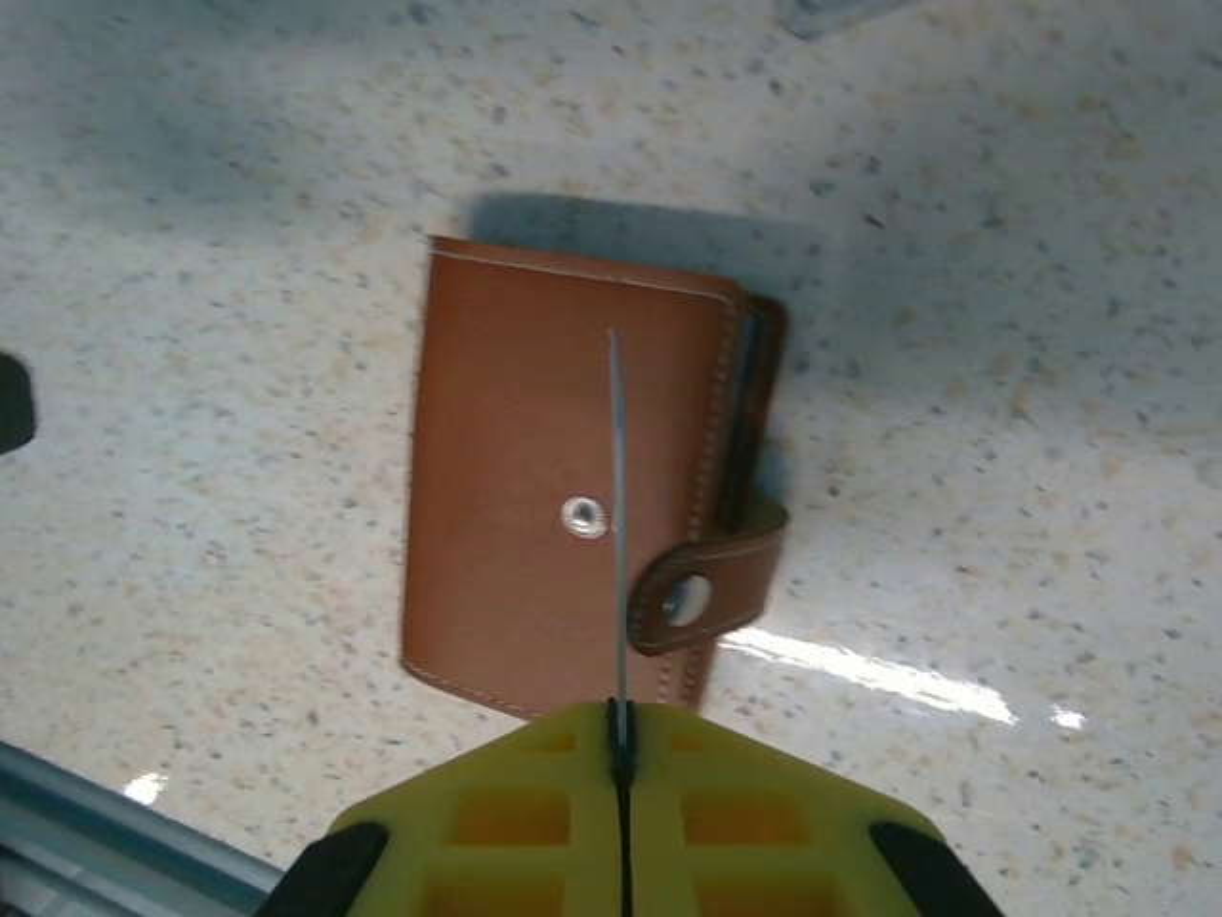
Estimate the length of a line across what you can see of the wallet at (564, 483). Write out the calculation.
Real span ≈ 8.1 cm
Edges: (412, 471), (773, 501)
Span in the image = sqrt((773 - 412)^2 + (501 - 471)^2) = 362 px
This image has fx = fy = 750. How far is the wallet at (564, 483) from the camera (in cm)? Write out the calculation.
Depth = focal length * real span / span in the image = 750 * 8.1 / 362 = 16.8 cm
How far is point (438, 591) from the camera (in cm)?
17.5
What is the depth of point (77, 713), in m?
0.265
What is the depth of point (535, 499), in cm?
16.0
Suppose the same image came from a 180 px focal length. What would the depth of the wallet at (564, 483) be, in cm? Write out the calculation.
Depth = focal length * real span / span in the image = 180 * 8.1 / 362 = 4.0 cm
